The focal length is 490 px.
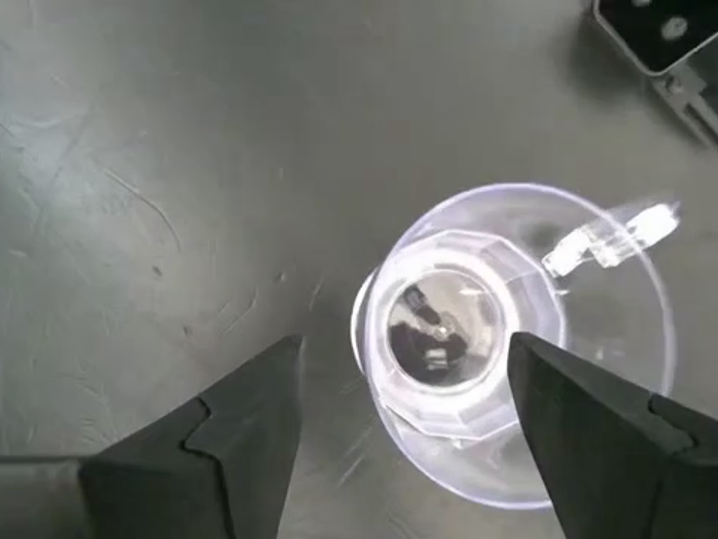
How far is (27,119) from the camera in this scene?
0.192 m

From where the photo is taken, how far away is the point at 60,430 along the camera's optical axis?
0.182 metres

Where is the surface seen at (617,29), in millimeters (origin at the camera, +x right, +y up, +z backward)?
(111, 103, -206)

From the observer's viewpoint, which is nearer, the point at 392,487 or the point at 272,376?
the point at 272,376

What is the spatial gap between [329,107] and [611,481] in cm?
17.5

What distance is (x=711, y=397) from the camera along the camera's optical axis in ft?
0.692

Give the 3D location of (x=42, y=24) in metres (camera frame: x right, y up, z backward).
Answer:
(-0.128, 0.099, -0.196)

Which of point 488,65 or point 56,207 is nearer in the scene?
point 56,207

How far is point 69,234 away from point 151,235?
31 millimetres

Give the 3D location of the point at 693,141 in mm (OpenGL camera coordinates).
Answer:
(155, 59, -220)

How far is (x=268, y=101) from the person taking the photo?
7.97 inches

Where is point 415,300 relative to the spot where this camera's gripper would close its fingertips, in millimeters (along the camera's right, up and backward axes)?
(10, 8, -80)

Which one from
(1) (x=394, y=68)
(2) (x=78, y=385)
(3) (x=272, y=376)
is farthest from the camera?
(1) (x=394, y=68)

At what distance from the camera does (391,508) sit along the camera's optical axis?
0.631 ft

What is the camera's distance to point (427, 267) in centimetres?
18.3

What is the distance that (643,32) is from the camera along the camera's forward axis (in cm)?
20.0

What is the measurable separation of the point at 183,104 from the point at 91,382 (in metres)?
0.116

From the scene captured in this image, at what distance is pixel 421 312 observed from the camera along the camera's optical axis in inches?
7.46

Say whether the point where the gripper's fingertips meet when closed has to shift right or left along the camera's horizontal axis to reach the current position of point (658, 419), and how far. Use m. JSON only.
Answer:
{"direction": "right", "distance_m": 0.030}

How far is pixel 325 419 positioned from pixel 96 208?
12.3cm

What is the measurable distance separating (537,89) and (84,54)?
0.192m

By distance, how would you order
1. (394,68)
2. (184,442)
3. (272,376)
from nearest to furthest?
(184,442), (272,376), (394,68)

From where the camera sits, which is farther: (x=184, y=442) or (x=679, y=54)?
(x=679, y=54)

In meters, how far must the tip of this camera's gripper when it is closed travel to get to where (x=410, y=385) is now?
0.080

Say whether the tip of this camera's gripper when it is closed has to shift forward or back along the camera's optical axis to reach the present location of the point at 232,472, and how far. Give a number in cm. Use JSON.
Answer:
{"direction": "back", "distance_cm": 4.6}

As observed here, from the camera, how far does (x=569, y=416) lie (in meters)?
0.080

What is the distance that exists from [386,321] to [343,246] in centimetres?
3.6
